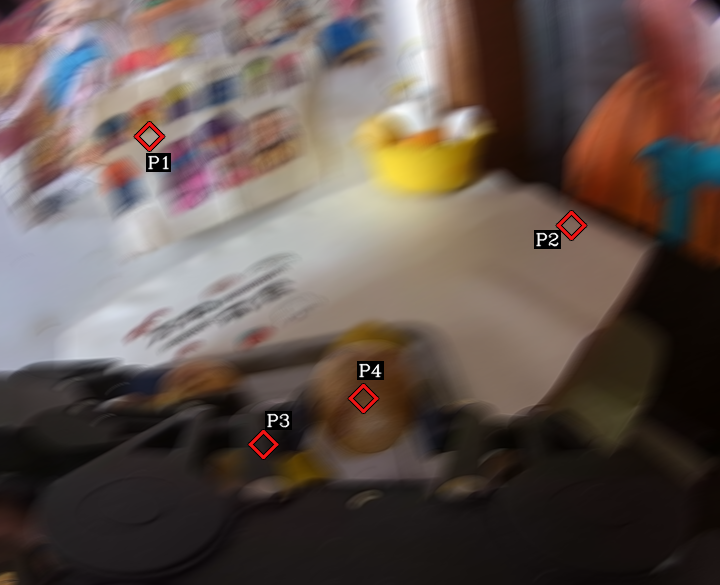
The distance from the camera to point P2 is 396 mm.
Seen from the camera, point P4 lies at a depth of 113 mm.
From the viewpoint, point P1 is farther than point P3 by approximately 284 mm.
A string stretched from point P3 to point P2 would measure 476 mm.
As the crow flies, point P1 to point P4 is 476 mm.
